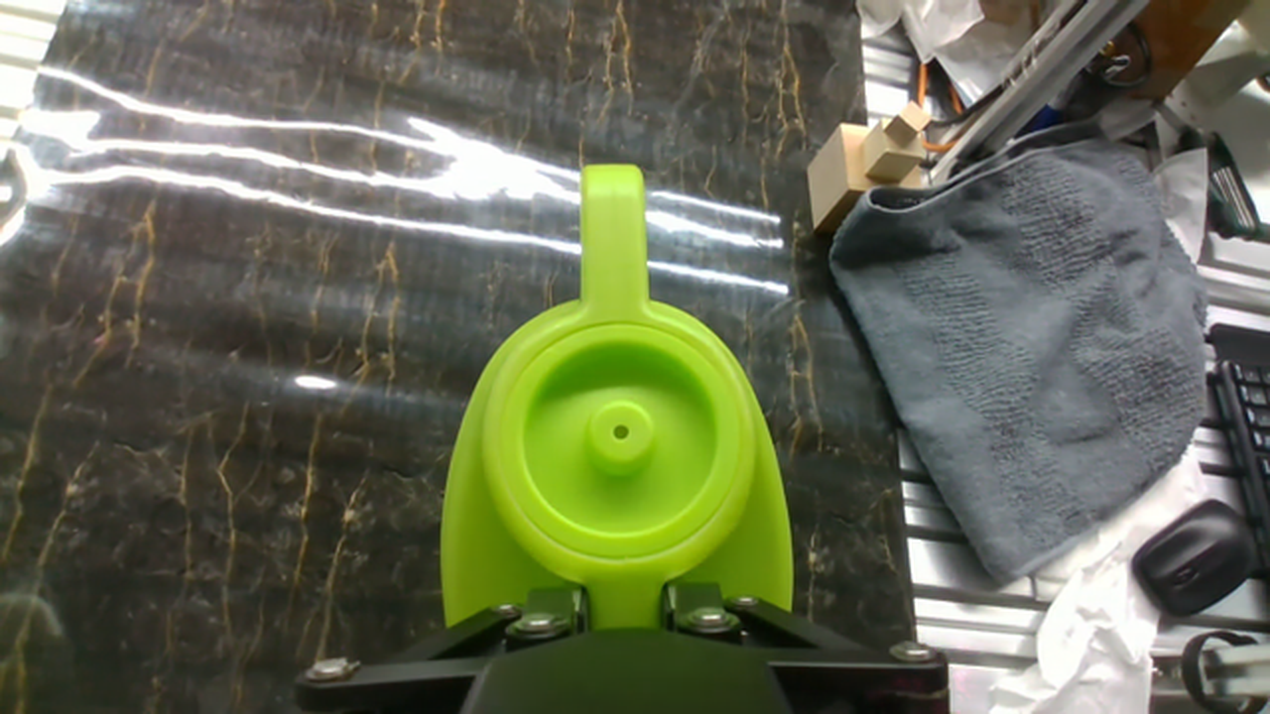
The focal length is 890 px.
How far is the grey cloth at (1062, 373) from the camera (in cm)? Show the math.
True size ≈ 27.1 cm
Edges: (966, 176), (1126, 504)
Apparent size = √((1126 - 966)² + (504 - 176)²) = 365 px
Distance = focal length × true size / apparent size = 890 × 27.1 / 365 = 66.1 cm
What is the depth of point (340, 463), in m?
0.536
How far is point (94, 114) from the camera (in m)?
0.583
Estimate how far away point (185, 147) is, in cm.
59.0
